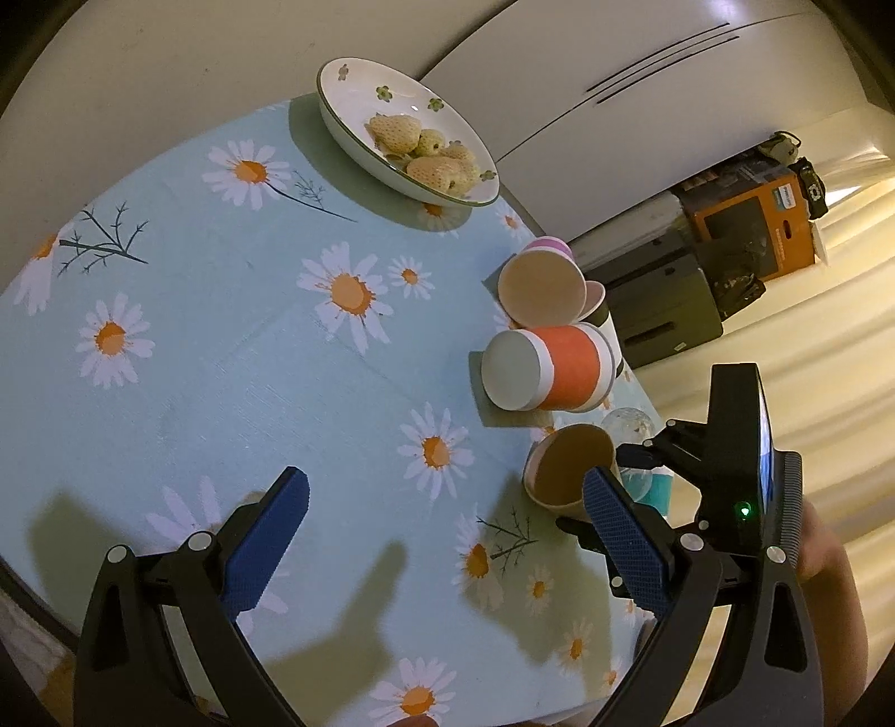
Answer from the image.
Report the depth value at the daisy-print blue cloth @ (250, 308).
6 inches

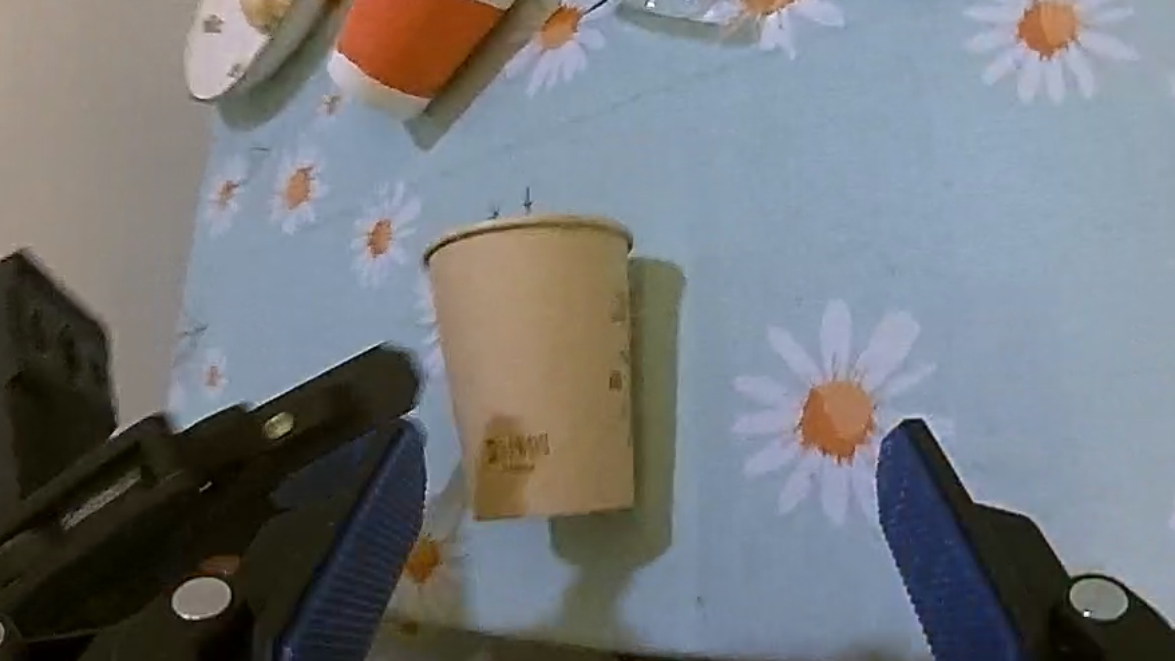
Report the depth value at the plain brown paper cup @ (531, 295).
9 inches

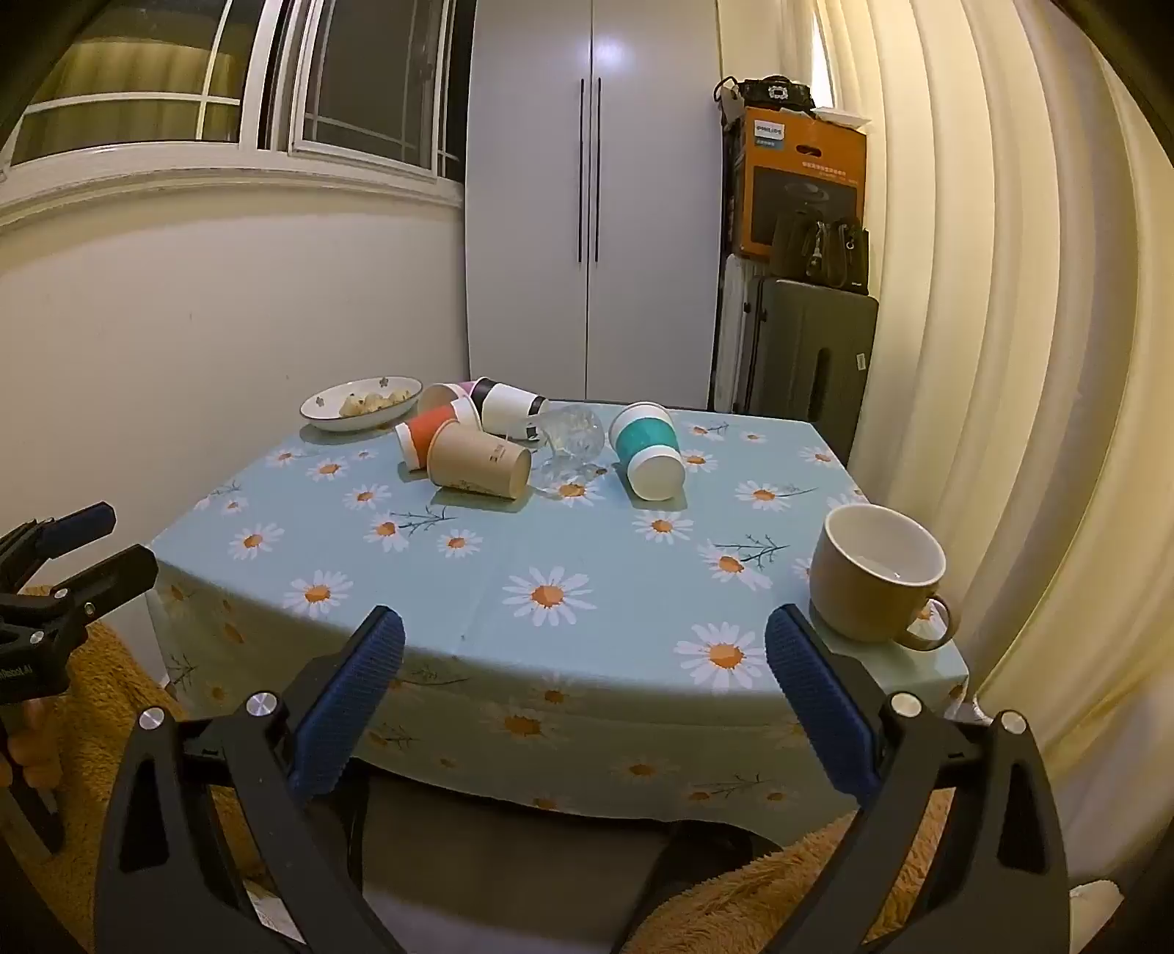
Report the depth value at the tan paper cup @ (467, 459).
17 inches

